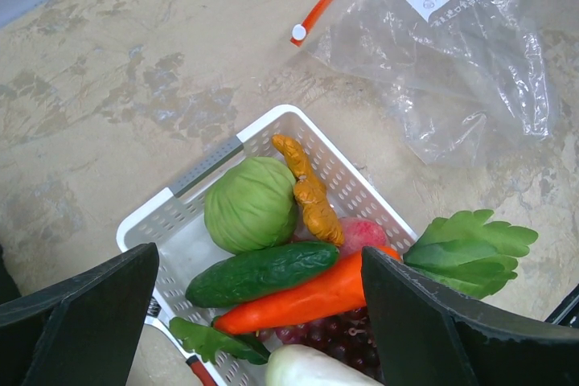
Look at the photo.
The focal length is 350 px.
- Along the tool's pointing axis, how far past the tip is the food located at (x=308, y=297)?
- 4.6 centimeters.
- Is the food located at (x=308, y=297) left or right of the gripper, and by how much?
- 3.4 centimeters right.
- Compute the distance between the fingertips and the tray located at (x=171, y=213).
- 21.6 centimeters.
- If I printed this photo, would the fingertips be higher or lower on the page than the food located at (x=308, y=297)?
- Higher.
